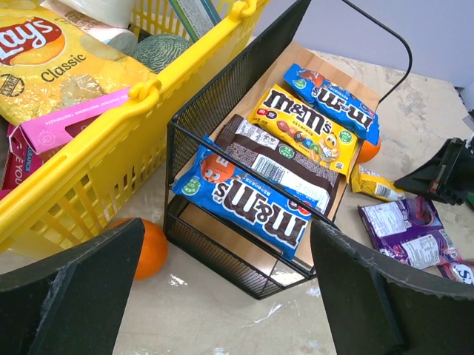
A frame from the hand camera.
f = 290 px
If this photo were flipped top-to-bottom, which side of the orange located at (153, 254) would the small yellow packet located at (367, 183) be on: left or right?
=> right
In the camera image, which way should you move to go from the orange located at (153, 254) toward the small yellow packet located at (367, 183), right or left?
=> right
Trimming the picture strip by strip from its top, does the orange located at (153, 254) survive longer than the small yellow packet located at (367, 183)?
=> yes
